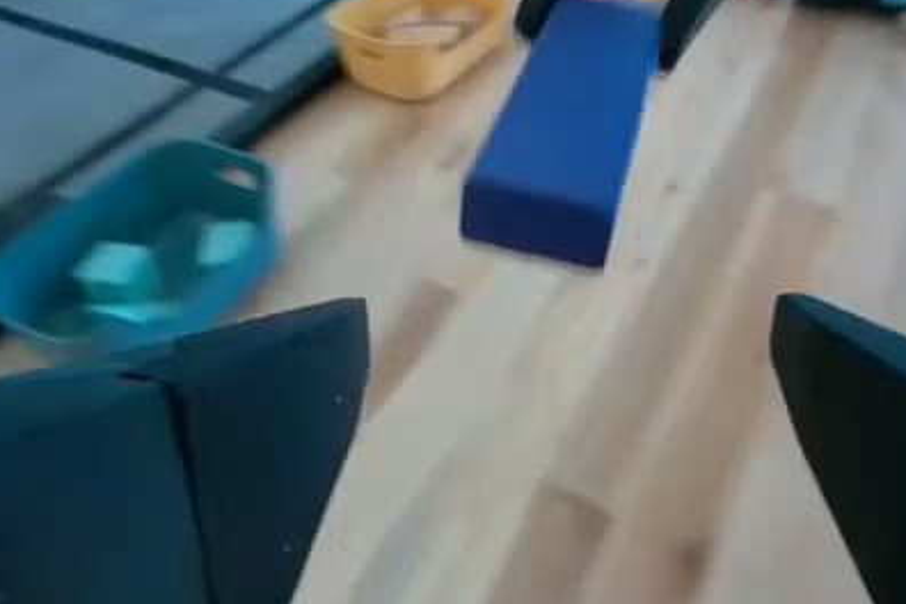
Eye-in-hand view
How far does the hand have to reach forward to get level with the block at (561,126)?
That'd be 0.018 m.

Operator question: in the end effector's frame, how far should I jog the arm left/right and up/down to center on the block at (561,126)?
Shift 0.001 m to the left and 0.026 m up.

